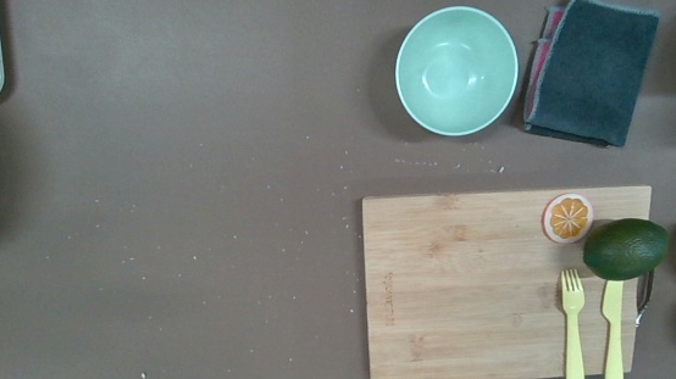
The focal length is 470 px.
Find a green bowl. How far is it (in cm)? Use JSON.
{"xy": [456, 63], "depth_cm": 49.5}
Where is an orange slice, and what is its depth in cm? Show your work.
Position in the image: (568, 218)
Opposite edges: (543, 218), (593, 218)
Apparent size = 593 - 543 = 50 px
True size ≈ 5.8 cm
Depth = focal length * true size / apparent size = 470 * 5.8 / 50 = 54.5 cm
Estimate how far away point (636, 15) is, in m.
0.484
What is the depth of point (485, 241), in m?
0.545
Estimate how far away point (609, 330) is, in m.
0.573
